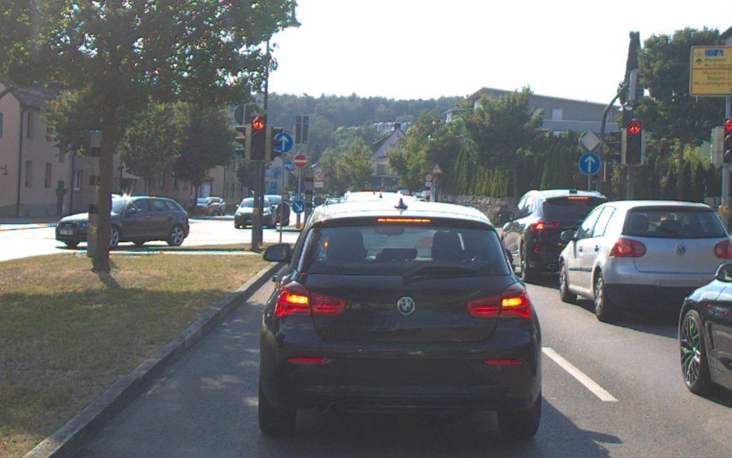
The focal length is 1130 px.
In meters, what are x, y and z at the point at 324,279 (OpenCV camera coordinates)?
(-0.24, 0.28, 6.63)

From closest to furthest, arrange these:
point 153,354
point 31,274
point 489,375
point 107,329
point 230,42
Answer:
1. point 489,375
2. point 153,354
3. point 107,329
4. point 230,42
5. point 31,274

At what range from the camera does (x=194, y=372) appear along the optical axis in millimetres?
9649

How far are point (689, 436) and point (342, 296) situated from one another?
2.51 meters

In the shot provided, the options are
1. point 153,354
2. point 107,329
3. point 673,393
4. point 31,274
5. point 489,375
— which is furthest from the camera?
point 31,274

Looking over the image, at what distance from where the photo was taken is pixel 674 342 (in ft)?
39.6

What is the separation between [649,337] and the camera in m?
12.4

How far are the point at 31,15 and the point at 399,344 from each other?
4098 mm

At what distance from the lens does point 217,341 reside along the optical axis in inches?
460

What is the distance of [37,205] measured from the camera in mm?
65702

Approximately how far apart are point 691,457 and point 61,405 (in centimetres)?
403

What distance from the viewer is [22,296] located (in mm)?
14969

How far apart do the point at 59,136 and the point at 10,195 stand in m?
4.05

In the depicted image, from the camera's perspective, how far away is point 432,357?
6470 millimetres

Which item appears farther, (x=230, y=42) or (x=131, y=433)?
(x=230, y=42)

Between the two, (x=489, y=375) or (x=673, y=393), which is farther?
(x=673, y=393)

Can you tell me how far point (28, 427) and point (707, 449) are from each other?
13.4 ft

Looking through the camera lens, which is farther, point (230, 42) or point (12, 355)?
point (230, 42)

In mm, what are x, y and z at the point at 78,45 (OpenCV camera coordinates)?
(-4673, -2843, 18347)

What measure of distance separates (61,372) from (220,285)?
827 cm

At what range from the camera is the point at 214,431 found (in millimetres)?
7212

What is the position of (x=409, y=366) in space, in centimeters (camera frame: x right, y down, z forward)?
(24, 75, 647)

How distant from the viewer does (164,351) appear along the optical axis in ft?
32.9
